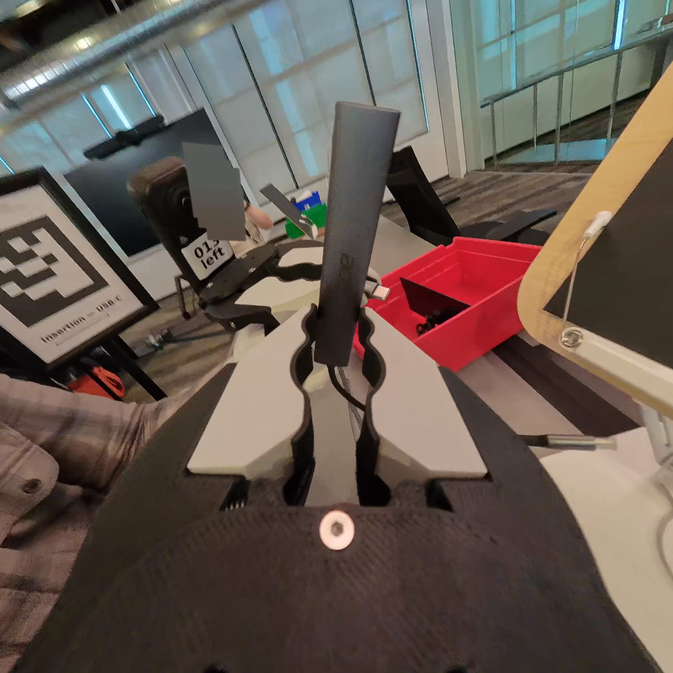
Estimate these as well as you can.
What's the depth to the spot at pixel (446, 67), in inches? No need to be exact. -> 152 inches
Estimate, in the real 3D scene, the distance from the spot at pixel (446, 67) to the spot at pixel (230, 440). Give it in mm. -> 5511 millimeters
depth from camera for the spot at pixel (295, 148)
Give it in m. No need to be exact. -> 4.40 meters
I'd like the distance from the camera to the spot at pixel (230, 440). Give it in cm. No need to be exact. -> 7 centimeters
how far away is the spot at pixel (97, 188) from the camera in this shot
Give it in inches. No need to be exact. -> 121 inches
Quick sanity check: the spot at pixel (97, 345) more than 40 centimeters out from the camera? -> yes
